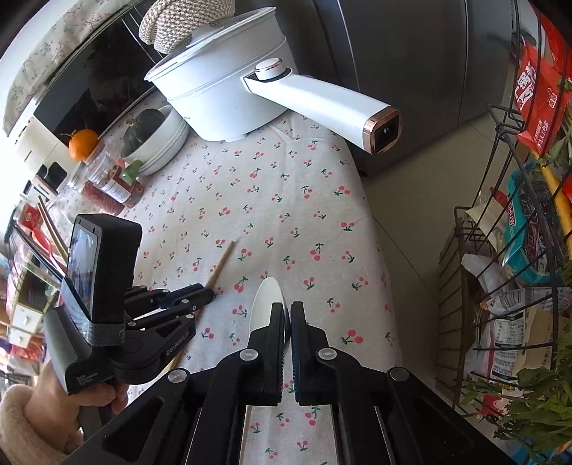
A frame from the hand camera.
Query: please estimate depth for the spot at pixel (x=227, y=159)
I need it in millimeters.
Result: 345 millimeters
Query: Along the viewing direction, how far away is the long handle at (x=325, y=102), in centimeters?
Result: 17.1 centimeters
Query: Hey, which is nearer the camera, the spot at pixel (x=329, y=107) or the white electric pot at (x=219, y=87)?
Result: the spot at pixel (x=329, y=107)
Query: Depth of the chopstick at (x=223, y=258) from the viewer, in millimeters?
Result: 259 millimeters
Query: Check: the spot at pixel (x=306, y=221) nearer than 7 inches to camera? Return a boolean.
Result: false
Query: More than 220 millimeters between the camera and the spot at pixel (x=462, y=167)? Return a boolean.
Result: true
